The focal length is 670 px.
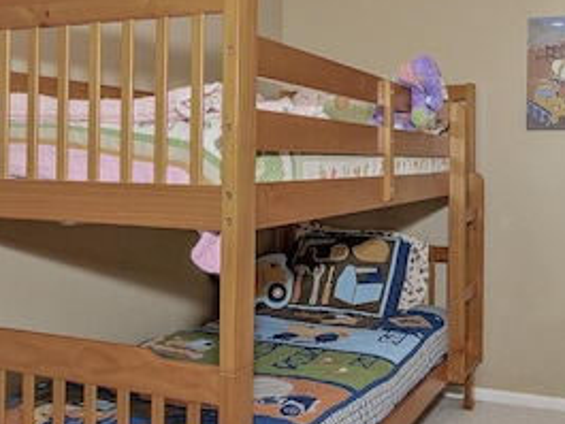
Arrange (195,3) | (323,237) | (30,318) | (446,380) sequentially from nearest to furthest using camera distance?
(195,3)
(30,318)
(446,380)
(323,237)

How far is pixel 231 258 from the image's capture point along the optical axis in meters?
1.36

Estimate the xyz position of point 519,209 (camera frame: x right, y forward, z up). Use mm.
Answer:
(1135, 3092, 8)

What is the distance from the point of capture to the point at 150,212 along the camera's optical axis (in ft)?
4.74

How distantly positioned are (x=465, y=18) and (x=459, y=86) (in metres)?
0.41

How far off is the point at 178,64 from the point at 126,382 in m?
1.65

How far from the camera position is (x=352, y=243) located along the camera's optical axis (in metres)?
3.22

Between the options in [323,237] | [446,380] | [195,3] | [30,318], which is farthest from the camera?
[323,237]

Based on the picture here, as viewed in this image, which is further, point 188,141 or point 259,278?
point 259,278

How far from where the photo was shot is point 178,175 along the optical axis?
4.83ft

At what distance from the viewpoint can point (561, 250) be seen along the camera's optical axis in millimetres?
3006

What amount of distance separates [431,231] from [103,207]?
2.14 meters

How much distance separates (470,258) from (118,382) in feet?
6.44

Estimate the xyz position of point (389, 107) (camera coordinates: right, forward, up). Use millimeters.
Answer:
(335, 2049, 326)

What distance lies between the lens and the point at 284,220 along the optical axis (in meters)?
1.53

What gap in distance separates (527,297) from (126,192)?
7.37 ft

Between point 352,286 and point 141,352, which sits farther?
point 352,286

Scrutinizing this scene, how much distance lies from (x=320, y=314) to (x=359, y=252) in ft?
1.11

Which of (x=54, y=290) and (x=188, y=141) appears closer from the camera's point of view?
(x=188, y=141)

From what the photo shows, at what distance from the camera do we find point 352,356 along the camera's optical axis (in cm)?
244

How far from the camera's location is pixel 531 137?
9.96 feet

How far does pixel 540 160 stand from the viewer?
3.02 meters

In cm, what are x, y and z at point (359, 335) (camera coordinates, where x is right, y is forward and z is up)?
(31, 268, -48)
